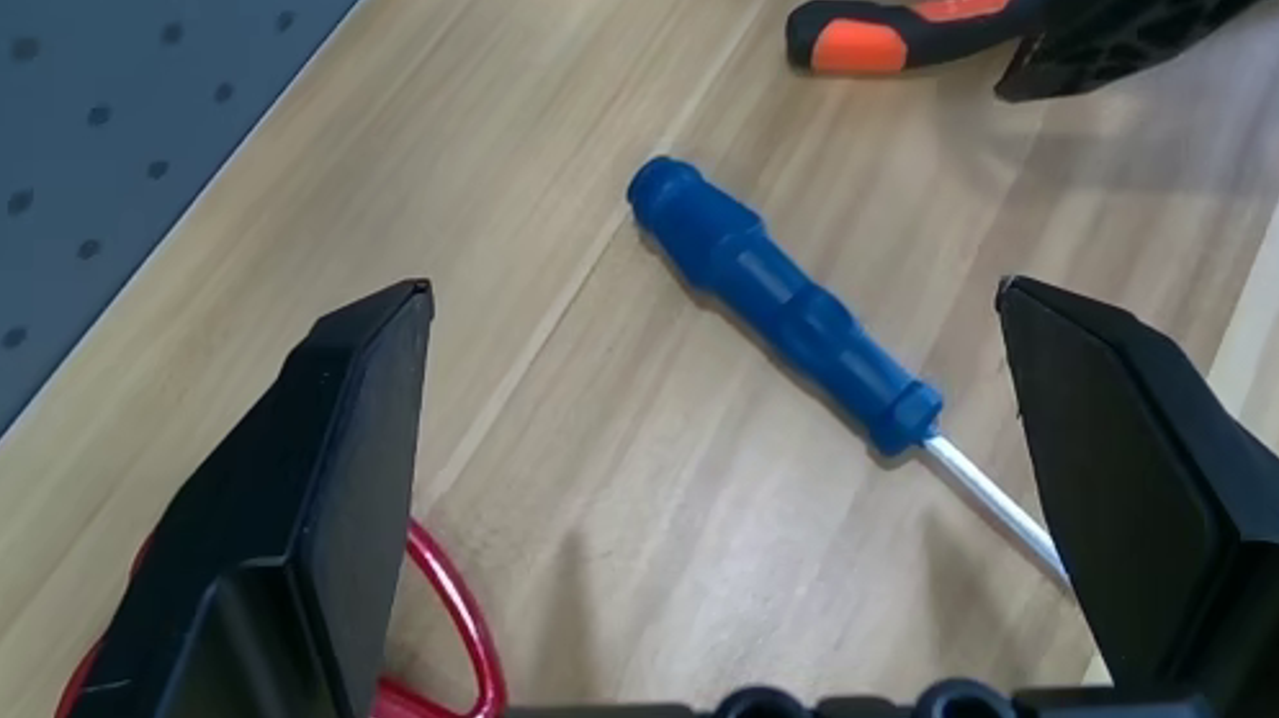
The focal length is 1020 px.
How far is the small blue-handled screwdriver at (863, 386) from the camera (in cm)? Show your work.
Physical span ≈ 13.4 cm
Endpoints: (642, 168), (1058, 578)
Span in pixels = √((1058 - 642)² + (578 - 168)²) = 584 px
Depth = focal length · physical span / span in pixels = 1020 · 13.4 / 584 = 23.4 cm
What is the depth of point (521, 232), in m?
0.262
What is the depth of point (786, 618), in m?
0.221
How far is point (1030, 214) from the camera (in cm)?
25.2
